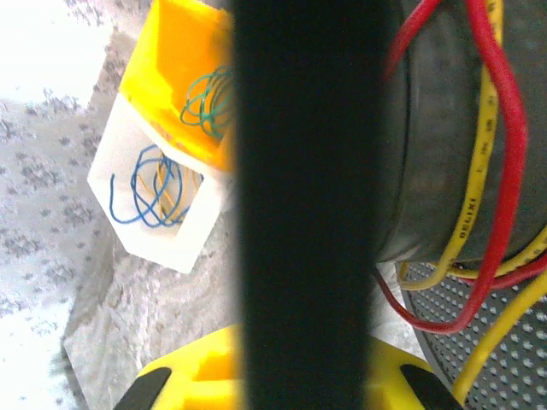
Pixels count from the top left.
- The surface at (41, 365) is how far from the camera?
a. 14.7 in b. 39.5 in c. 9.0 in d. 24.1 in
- d. 24.1 in
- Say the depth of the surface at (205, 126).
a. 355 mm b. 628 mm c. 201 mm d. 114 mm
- a. 355 mm
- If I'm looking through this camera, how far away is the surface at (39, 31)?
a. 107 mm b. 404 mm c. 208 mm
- b. 404 mm
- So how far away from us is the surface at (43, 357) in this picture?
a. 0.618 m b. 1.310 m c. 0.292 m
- a. 0.618 m
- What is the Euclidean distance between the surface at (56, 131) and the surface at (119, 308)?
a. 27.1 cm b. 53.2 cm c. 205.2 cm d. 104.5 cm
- a. 27.1 cm
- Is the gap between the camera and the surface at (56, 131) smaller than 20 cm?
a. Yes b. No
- b. No
